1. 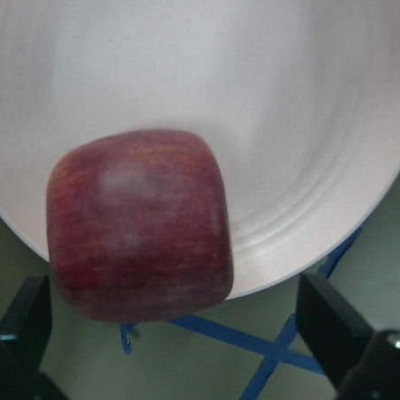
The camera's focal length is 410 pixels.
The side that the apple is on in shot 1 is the left.
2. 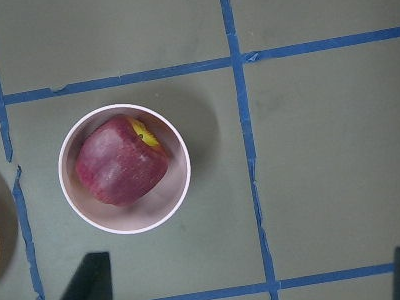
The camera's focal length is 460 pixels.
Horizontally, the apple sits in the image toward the left.
